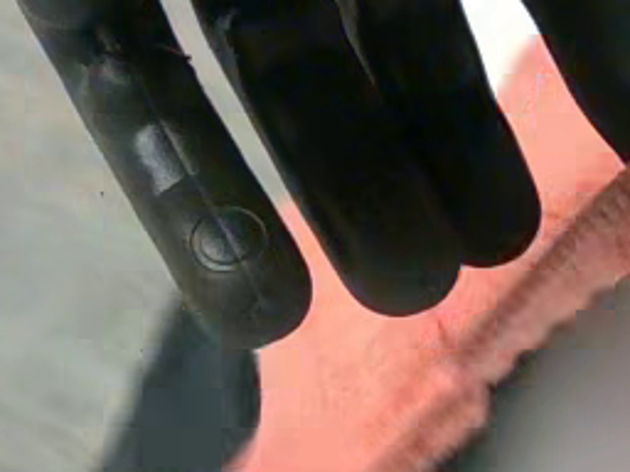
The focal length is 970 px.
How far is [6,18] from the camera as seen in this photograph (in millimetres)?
717

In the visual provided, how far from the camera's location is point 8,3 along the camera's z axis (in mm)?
717

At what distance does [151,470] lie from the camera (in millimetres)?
454

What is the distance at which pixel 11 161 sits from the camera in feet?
2.405

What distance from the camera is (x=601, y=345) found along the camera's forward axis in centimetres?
31.0

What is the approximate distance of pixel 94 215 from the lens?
0.751 m

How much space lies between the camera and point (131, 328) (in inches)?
30.35

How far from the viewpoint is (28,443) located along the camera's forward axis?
76.8 centimetres
